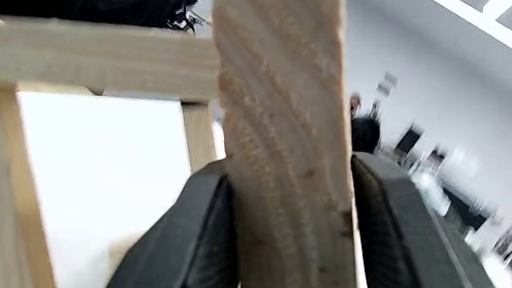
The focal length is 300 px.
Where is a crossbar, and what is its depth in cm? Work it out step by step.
Pixel: (83, 56)
Opposite edges: (87, 86), (93, 24)
Span in pixels = √((93 − 87)² + (86 − 24)²) = 62 px
Actual span ≈ 2.1 cm
Distance = focal length × actual span ÷ span in pixels = 300 × 2.1 ÷ 62 = 10.2 cm
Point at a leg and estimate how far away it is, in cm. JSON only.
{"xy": [18, 201], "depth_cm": 11.8}
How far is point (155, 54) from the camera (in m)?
0.099
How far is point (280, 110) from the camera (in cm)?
7.5
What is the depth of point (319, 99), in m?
0.074
